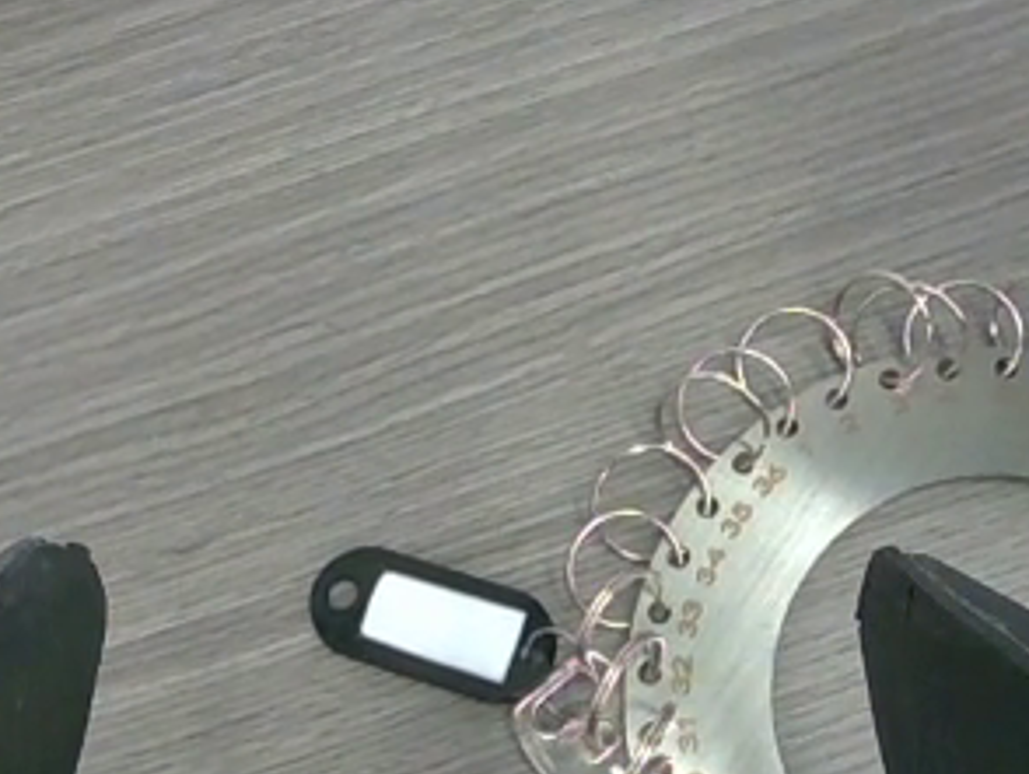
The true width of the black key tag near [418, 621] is 0.020 m.
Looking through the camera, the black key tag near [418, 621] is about 0.258 m away.
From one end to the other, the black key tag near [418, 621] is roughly 0.047 m.
